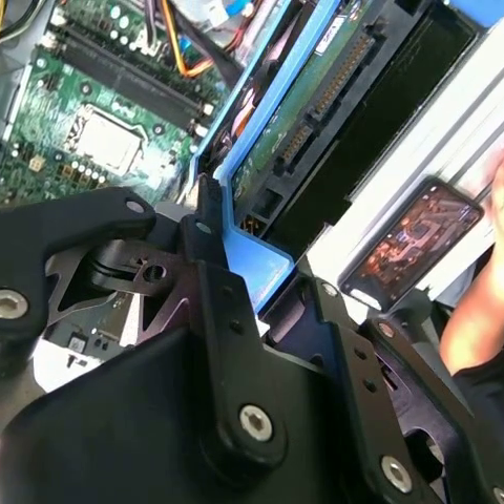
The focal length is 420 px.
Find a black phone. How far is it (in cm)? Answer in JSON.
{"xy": [438, 215], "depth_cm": 44.6}
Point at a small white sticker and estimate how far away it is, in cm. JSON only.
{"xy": [333, 30], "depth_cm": 12.5}
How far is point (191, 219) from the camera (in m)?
0.117
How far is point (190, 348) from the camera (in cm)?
7.9
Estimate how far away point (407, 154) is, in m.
0.427
